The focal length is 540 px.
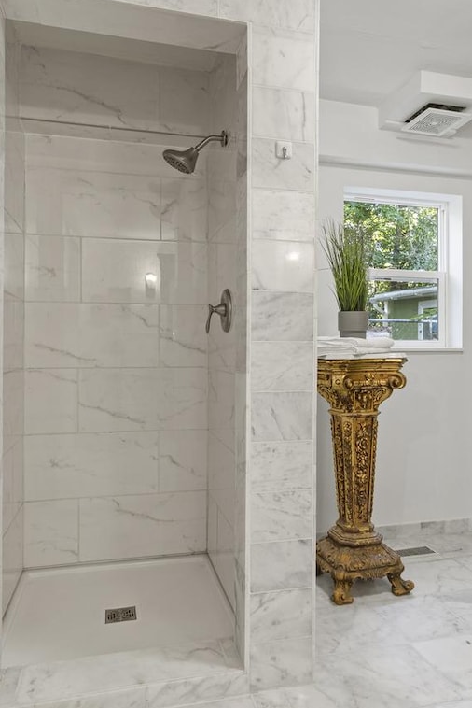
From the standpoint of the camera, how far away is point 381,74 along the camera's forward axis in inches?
102

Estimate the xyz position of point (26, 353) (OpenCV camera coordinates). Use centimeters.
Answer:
(-94, 0, 242)

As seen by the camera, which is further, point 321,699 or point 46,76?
point 46,76

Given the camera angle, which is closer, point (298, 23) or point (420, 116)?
point (298, 23)

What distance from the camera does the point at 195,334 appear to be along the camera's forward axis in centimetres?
262

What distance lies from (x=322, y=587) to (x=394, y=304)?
168cm

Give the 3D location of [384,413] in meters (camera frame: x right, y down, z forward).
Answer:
(0.86, 0.34, 3.12)

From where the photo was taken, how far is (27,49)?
2.31 metres

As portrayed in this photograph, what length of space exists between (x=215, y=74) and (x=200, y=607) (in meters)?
2.31

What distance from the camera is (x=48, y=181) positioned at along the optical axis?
240cm

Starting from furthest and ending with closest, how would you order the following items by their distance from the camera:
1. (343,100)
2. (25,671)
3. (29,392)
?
(343,100), (29,392), (25,671)

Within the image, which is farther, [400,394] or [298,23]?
[400,394]

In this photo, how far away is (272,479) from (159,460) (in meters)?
0.99

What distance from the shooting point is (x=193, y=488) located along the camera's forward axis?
2639 mm

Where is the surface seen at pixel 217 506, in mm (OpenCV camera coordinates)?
(-80, 667, 2365)

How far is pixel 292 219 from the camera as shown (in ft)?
5.65

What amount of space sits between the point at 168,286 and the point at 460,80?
177 cm

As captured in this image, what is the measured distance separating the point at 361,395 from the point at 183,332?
90 cm

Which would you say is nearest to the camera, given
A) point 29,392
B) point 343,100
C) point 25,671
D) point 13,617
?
point 25,671

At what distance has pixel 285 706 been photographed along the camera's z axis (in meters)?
1.66

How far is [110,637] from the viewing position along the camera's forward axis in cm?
193

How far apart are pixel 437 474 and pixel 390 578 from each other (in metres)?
0.97

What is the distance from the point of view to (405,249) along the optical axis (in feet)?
10.8
